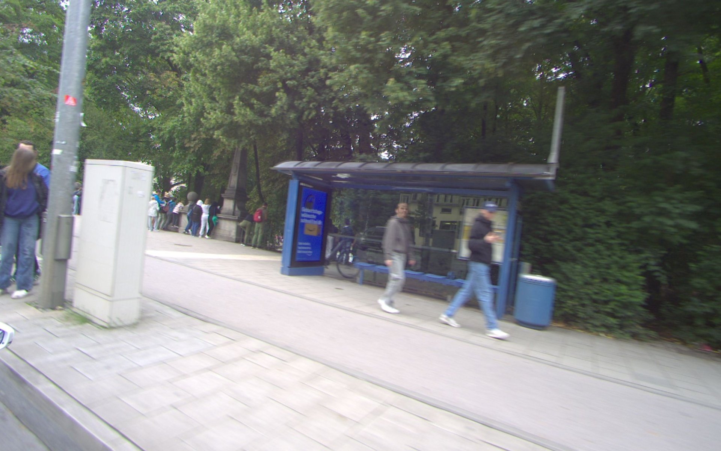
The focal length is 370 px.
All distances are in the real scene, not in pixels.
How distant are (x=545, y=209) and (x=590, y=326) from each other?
103 inches

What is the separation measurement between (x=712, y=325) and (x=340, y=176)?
8.10m

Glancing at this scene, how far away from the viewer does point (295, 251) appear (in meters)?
8.41

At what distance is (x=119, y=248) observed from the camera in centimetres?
376

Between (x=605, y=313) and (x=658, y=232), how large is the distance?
155cm

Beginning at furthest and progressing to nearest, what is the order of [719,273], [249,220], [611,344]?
[249,220], [719,273], [611,344]

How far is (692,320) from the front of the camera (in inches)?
299

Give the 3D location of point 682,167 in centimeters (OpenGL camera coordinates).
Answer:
(514, 106, -595)

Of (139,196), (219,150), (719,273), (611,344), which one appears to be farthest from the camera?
(219,150)

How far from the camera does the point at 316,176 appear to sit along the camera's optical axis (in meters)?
8.95

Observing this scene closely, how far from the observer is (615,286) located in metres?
6.42

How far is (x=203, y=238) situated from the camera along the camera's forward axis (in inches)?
602

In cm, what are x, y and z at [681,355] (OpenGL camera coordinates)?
(491, -177, -569)

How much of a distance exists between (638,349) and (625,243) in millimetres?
2002

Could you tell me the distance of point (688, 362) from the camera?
5.20 meters

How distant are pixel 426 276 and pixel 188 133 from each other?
14.3 metres

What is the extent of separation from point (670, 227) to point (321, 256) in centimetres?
693

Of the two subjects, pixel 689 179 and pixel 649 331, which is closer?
pixel 649 331

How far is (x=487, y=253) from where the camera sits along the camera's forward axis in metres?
5.11

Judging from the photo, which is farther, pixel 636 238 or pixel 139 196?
pixel 636 238

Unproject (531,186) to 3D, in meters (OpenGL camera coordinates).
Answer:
(3.54, 0.98, -7.73)

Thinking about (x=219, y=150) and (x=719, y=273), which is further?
(x=219, y=150)

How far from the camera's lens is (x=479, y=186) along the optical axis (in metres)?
7.55
